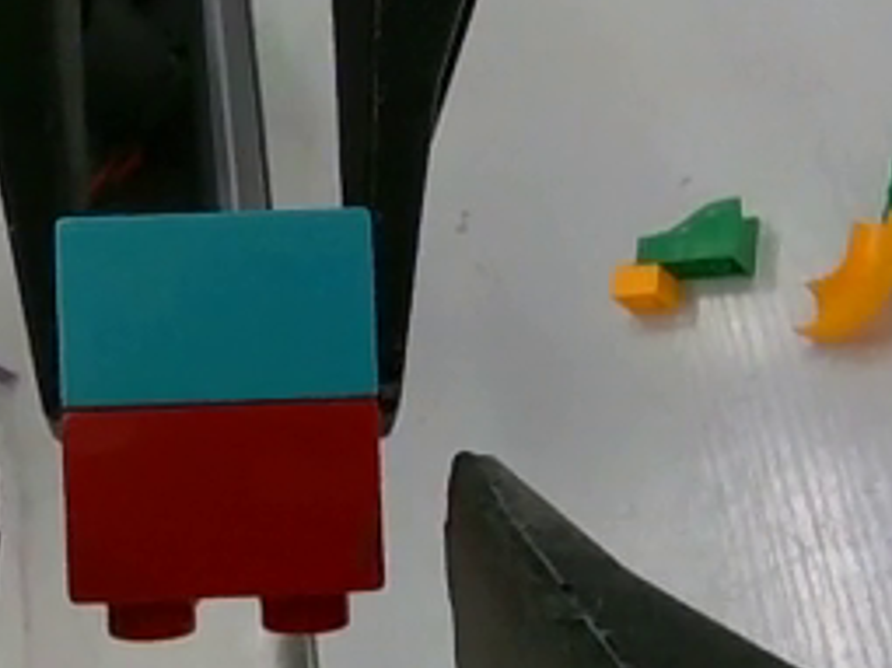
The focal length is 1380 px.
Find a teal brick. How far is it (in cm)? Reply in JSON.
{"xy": [211, 313], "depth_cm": 13.3}
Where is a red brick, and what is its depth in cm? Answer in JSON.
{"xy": [222, 498], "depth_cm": 13.2}
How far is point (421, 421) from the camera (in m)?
0.475
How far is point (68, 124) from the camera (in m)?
0.151
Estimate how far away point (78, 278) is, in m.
0.134
